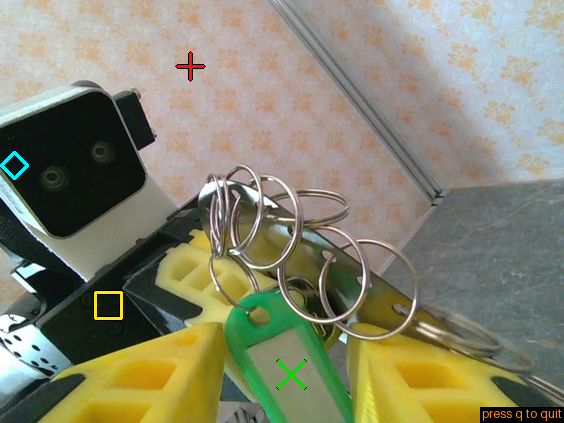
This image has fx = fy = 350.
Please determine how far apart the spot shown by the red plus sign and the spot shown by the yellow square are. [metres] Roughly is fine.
0.72 m
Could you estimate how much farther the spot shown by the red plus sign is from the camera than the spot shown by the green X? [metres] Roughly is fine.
0.66 m
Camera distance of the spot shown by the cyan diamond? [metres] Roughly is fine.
0.10 m
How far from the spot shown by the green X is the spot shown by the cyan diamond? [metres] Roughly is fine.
0.10 m
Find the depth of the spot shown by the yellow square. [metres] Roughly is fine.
0.13 m
